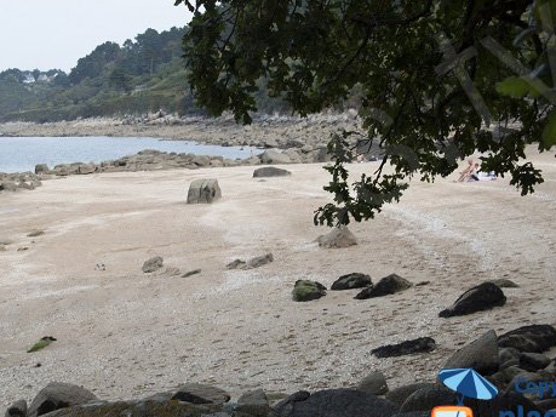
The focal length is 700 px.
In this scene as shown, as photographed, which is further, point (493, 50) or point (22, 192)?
point (22, 192)

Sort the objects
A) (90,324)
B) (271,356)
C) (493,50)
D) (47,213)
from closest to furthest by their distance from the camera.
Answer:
1. (493,50)
2. (271,356)
3. (90,324)
4. (47,213)

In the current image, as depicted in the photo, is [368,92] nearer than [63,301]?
Yes

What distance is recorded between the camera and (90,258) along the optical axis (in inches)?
636

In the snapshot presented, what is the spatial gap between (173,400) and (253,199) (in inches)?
786

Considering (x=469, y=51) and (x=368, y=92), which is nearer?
(x=469, y=51)

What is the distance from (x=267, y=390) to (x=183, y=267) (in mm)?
7903

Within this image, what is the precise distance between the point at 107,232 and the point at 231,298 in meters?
8.89

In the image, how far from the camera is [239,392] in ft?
22.7

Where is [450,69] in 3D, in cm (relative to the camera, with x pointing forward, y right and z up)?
(519, 127, 103)

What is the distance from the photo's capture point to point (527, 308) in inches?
325

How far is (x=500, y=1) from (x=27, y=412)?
5.60 metres

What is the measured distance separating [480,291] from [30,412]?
5.28 meters

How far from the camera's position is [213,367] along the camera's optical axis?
8159 millimetres

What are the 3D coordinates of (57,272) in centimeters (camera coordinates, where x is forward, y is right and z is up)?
(1500, -476, -137)

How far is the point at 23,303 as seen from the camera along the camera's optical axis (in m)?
12.6

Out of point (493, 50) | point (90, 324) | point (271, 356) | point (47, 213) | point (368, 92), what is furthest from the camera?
point (47, 213)

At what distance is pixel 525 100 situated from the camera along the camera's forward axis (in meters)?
6.46

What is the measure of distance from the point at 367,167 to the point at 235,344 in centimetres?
2432

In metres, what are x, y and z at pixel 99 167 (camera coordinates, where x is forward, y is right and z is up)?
(42.77, -10.96, 2.50)

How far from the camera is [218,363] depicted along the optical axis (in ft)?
27.3

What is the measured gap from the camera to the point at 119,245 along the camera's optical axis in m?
17.5

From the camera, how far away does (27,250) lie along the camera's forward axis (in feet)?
57.2
